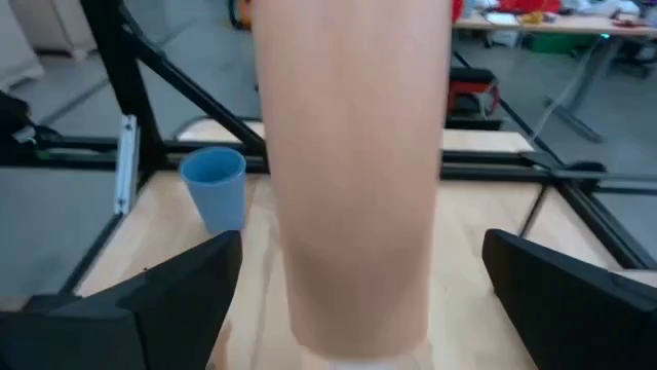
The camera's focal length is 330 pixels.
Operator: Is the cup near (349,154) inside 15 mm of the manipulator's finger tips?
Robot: no
